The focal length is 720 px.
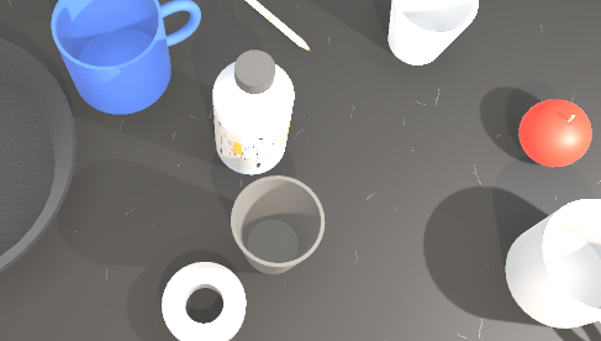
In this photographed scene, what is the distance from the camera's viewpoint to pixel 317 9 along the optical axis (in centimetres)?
70.8

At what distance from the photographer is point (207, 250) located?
618 mm

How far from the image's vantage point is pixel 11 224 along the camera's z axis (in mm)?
606

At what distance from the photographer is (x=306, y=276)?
61.8 centimetres

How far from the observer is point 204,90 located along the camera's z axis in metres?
0.668

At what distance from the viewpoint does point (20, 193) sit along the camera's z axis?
0.616 m

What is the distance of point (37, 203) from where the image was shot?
0.614 meters

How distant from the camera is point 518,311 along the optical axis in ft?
2.049
